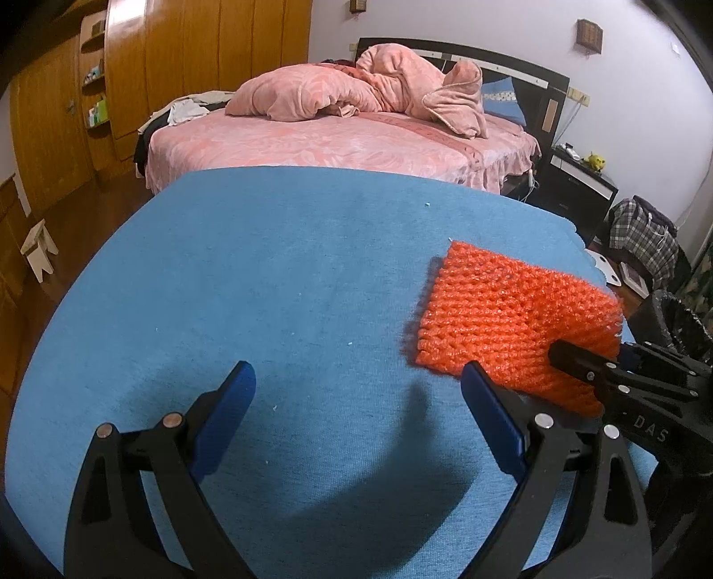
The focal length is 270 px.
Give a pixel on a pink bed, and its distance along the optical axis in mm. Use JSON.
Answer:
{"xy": [339, 134], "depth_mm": 622}

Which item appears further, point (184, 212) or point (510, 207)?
point (510, 207)

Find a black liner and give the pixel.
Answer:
(682, 321)

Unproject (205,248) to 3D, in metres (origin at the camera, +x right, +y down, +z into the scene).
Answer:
(-0.130, -0.037, 0.204)

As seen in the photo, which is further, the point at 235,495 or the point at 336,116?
the point at 336,116

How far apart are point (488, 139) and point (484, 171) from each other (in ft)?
1.024

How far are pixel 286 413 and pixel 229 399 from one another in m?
0.042

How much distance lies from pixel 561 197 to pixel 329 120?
1464mm

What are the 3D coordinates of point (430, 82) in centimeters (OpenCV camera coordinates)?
(27.8, -81.8, 80.7)

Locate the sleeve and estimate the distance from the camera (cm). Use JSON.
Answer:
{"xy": [513, 307], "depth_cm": 15.8}

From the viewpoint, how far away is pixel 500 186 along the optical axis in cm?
98.8

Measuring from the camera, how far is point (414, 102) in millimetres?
853

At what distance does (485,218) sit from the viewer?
0.274 meters

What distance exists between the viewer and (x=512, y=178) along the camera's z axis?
110.5 centimetres

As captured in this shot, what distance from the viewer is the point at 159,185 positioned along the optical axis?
827 millimetres

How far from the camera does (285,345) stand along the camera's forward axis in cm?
14.9

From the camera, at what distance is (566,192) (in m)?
1.248

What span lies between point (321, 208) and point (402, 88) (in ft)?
3.254

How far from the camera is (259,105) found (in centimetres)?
74.1

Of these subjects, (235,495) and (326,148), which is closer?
(235,495)
